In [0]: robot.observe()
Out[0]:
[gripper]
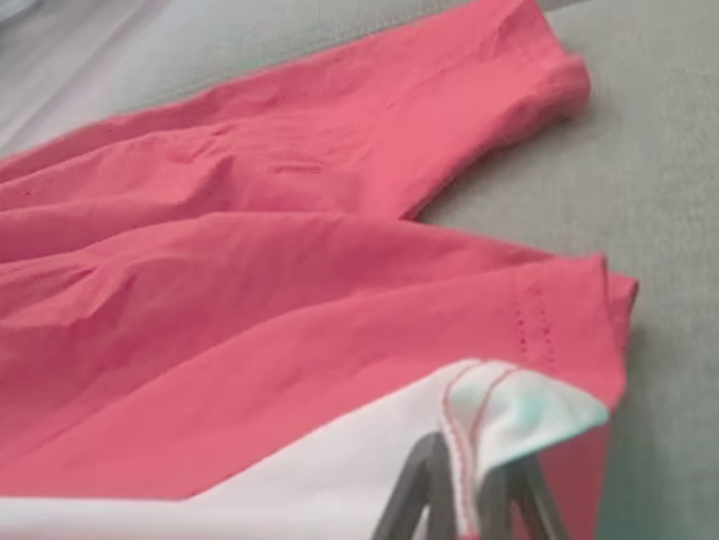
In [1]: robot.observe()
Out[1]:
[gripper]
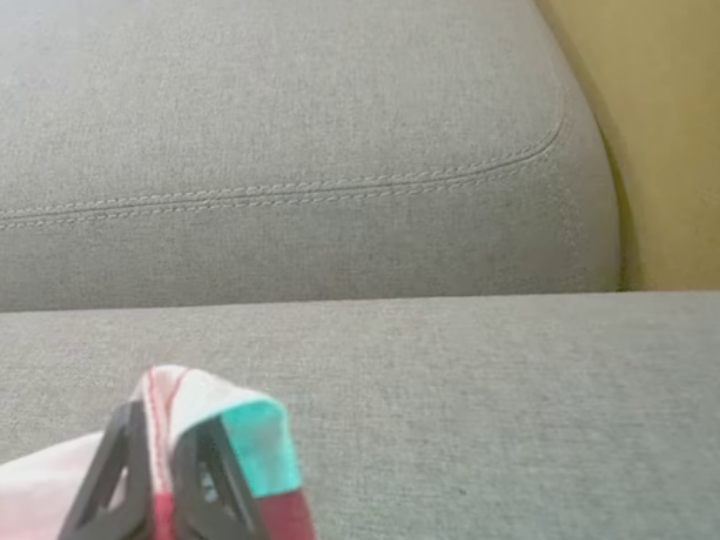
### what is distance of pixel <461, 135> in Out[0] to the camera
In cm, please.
It's about 27.1 cm away.

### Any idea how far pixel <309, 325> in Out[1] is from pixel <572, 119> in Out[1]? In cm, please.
Close to 24.7 cm.

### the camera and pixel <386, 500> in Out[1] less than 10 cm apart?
nope

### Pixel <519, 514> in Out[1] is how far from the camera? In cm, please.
Close to 15.6 cm.

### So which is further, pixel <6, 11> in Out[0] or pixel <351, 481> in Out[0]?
Pixel <6, 11> in Out[0], it's more distant.

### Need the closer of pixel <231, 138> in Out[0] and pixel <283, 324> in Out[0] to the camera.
Should be pixel <283, 324> in Out[0].

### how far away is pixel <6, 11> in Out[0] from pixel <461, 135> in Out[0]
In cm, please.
About 354.8 cm apart.

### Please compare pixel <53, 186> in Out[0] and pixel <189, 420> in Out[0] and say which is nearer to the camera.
Pixel <189, 420> in Out[0] is in front.

